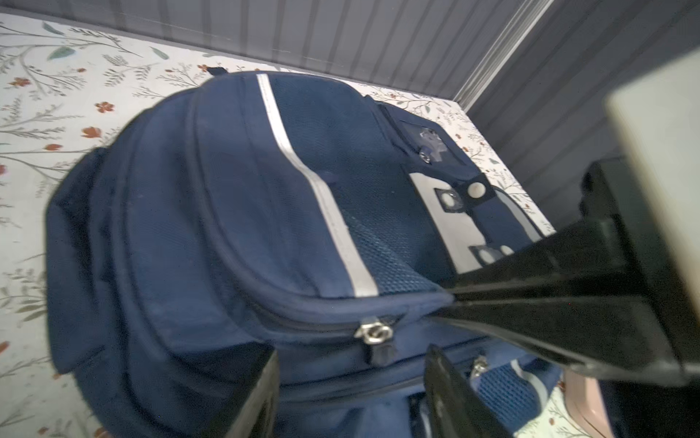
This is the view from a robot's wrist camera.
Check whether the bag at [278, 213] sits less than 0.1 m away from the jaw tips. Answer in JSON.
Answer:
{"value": true}
